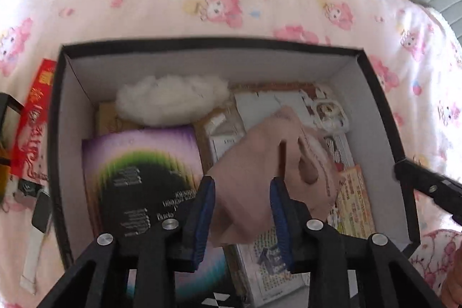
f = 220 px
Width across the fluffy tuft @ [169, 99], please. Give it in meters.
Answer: 0.04 m, roughly.
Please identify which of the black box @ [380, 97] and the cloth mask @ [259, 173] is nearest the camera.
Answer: It looks like the cloth mask is nearer.
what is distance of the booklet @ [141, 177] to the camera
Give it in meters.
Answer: I'd estimate 0.14 m.
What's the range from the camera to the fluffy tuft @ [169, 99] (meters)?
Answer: Somewhere near 0.16 m.
